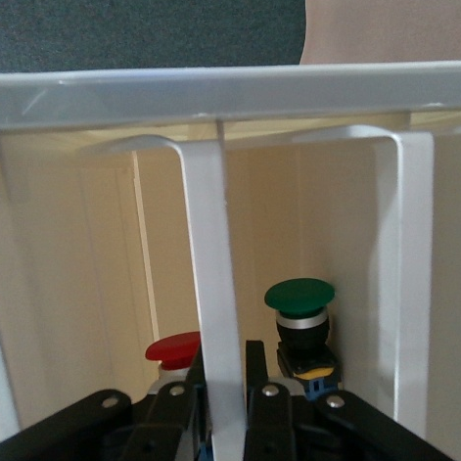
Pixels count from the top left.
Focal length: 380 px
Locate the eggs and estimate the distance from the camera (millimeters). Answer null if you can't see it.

null

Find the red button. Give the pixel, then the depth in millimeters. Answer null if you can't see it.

(172, 346), 189 mm

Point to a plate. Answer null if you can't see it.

null

